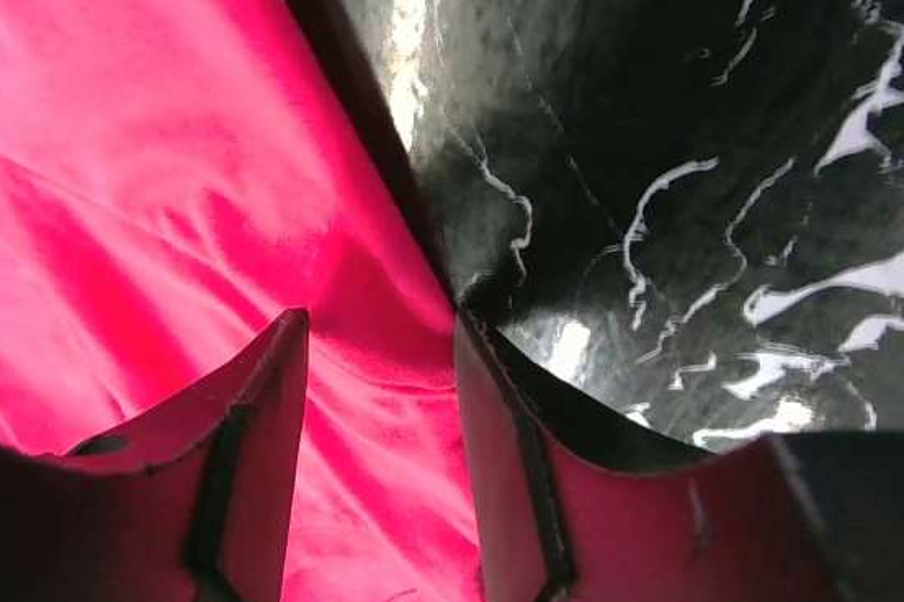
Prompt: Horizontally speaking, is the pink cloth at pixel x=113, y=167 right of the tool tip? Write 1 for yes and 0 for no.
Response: 0

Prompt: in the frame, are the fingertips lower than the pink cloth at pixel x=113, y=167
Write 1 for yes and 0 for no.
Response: 1

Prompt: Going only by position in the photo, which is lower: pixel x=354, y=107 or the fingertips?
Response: the fingertips

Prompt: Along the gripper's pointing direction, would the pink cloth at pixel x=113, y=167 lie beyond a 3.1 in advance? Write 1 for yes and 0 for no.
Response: 0

